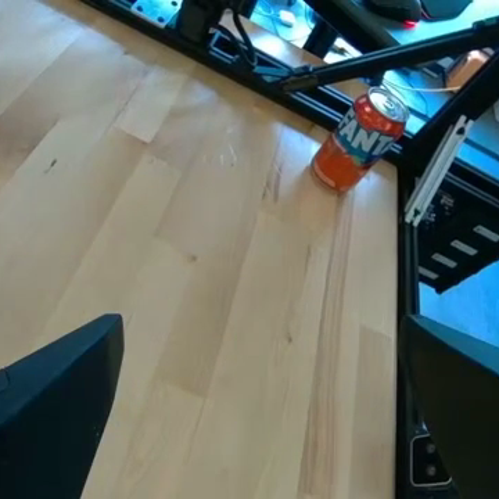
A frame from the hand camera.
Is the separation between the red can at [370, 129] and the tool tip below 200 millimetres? No.
